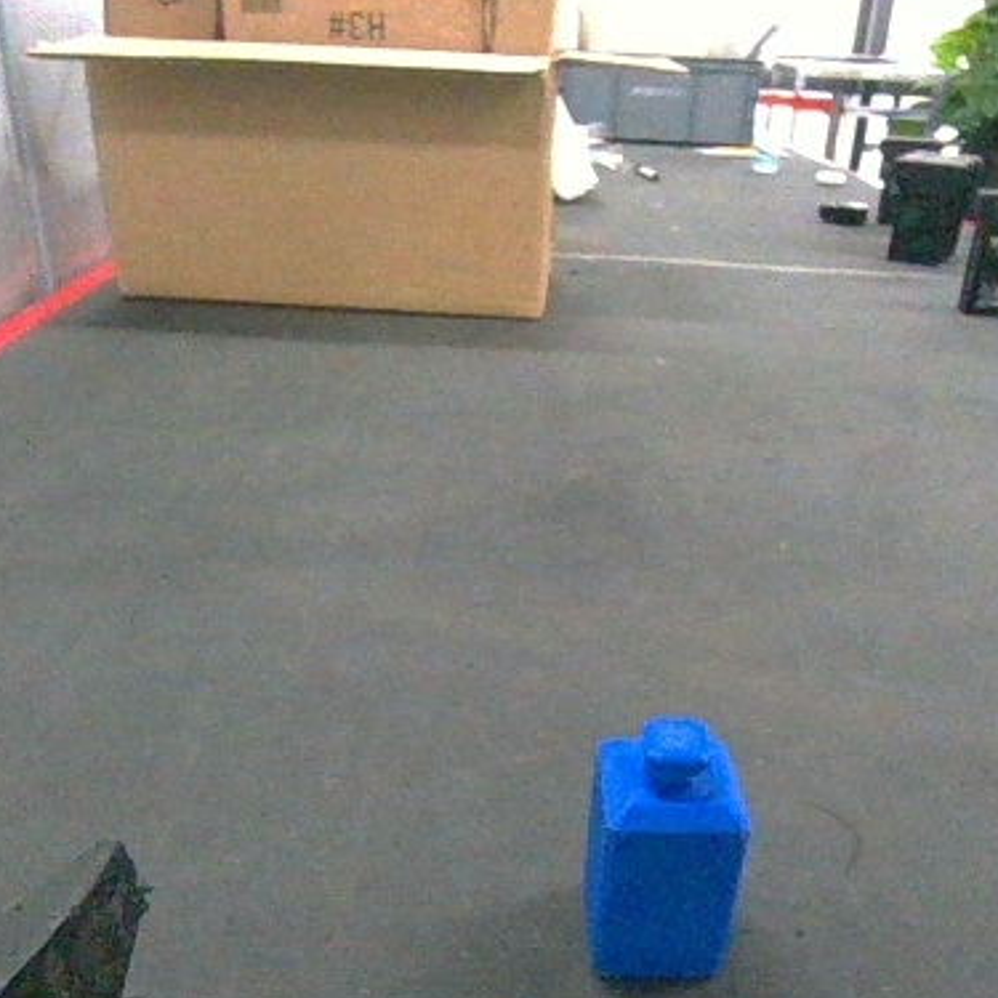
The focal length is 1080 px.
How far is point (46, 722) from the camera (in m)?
0.484
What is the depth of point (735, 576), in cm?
63.6
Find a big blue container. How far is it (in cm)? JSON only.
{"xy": [669, 821], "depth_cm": 33.3}
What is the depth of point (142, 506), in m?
0.692
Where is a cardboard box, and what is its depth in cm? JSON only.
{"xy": [403, 27], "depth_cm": 101.8}
